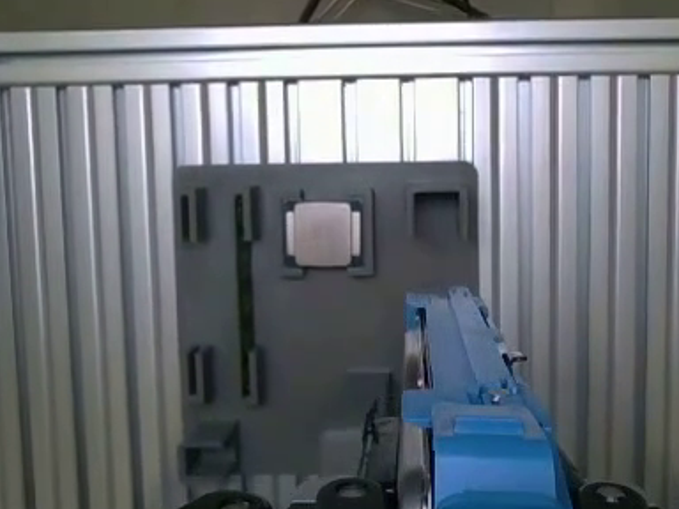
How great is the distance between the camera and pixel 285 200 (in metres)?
0.470

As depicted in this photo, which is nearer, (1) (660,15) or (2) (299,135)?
(2) (299,135)

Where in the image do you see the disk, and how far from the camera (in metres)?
[458,384], 0.156 metres

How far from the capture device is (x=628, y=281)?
0.463 meters

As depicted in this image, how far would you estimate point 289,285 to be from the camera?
47.9 centimetres

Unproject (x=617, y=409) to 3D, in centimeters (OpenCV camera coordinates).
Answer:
(19.2, 10.7, 47.0)

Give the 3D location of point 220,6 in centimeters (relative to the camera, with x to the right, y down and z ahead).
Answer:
(-21.3, -44.8, 127.0)

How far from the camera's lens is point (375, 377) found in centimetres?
47.8

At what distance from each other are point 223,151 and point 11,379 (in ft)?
0.722

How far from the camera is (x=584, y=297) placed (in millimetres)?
467

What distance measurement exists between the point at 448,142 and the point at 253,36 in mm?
149

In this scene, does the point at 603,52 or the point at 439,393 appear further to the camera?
the point at 603,52

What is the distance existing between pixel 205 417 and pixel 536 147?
0.293 meters

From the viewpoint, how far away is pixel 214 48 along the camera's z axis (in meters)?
0.481

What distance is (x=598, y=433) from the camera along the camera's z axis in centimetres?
47.2

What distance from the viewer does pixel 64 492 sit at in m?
0.515

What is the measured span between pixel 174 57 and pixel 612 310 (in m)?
0.346

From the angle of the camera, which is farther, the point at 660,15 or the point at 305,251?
the point at 660,15
